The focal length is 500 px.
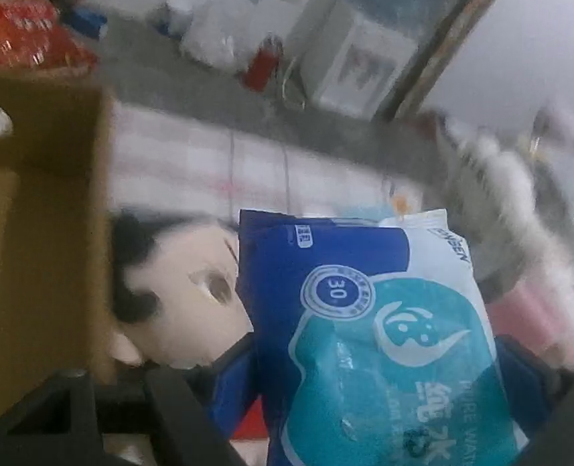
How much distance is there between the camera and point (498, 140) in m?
0.71

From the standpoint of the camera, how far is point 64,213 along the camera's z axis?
1.439 feet

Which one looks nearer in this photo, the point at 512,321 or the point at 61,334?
the point at 61,334

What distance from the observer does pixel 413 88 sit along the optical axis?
187.6 centimetres

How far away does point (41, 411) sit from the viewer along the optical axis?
84 mm

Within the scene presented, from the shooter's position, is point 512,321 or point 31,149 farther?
point 512,321

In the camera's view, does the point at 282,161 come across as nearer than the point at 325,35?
Yes

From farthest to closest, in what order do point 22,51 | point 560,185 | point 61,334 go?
1. point 22,51
2. point 560,185
3. point 61,334

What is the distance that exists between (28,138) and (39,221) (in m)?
0.08

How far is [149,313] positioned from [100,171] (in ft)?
0.37

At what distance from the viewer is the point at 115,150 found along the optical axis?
0.55 metres

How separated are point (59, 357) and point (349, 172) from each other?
45.9 centimetres

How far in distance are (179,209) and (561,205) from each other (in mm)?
537

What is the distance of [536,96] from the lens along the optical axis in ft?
6.98

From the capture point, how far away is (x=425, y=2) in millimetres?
1578

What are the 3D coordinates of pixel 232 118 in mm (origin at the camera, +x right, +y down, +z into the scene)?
(-174, -350, 1528)

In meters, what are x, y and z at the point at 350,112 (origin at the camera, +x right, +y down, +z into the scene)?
(0.237, -0.460, 1.881)

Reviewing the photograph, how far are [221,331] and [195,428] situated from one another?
252mm

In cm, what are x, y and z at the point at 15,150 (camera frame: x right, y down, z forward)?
(-27.1, -7.7, 43.9)

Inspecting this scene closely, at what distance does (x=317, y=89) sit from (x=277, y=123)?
0.28 meters

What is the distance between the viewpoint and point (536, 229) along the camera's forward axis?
56.0 centimetres

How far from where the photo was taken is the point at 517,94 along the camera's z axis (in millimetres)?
2109

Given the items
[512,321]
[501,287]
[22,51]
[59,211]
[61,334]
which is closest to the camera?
[61,334]
